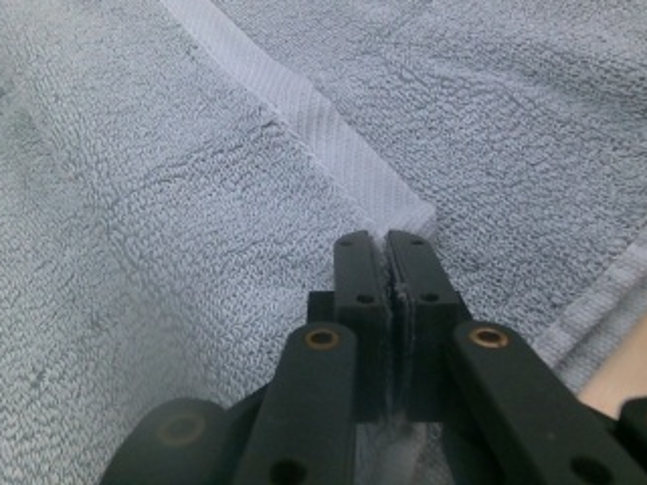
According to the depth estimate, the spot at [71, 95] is 19.4cm from the camera.
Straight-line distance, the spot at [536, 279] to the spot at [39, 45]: 24.2cm.
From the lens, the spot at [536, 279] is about 10.1cm away.
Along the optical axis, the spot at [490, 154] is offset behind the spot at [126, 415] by 2.0cm.
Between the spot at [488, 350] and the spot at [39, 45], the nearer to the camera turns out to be the spot at [488, 350].
